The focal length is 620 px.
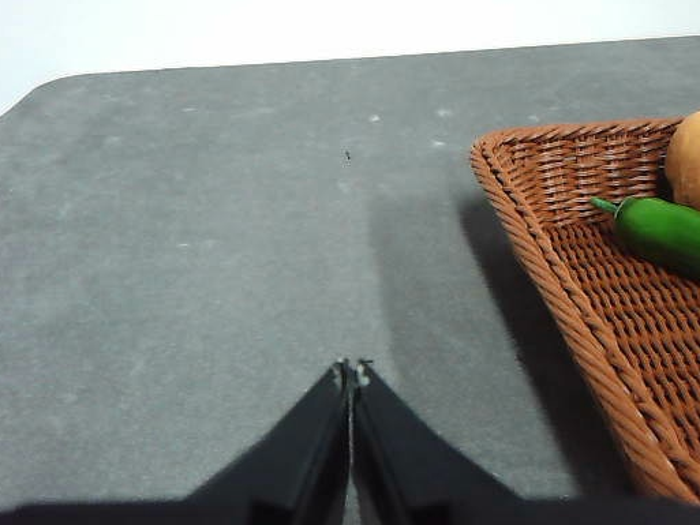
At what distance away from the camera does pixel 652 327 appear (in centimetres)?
29.2

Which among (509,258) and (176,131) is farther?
(176,131)

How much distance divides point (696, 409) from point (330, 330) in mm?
167

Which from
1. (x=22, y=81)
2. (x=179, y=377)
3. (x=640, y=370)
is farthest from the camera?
(x=22, y=81)

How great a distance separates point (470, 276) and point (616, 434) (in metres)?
0.173

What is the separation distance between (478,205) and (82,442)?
0.282 metres

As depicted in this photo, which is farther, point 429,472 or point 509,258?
point 509,258

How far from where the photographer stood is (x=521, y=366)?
0.965 ft

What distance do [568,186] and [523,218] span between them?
0.342 feet

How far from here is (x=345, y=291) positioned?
1.146 feet

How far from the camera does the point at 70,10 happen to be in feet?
2.224

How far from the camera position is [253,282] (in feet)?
1.179

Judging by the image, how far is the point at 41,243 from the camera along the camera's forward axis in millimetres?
405

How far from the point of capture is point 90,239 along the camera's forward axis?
408 mm

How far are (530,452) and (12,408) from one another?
23.0 centimetres

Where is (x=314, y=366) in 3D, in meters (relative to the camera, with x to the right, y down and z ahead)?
(-0.017, 0.050, 0.300)

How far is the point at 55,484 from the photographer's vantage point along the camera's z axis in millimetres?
250

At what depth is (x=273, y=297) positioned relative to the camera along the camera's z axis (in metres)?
0.347

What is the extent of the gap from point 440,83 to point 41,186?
1.271ft

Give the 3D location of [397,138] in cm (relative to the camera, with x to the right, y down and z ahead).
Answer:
(4.1, -10.6, 52.6)

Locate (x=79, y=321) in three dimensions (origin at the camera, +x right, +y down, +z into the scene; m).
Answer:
(-0.146, 0.032, 0.337)

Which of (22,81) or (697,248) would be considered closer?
(697,248)

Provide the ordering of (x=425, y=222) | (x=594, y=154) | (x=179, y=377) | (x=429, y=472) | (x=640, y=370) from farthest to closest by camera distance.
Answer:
1. (x=425, y=222)
2. (x=594, y=154)
3. (x=179, y=377)
4. (x=640, y=370)
5. (x=429, y=472)
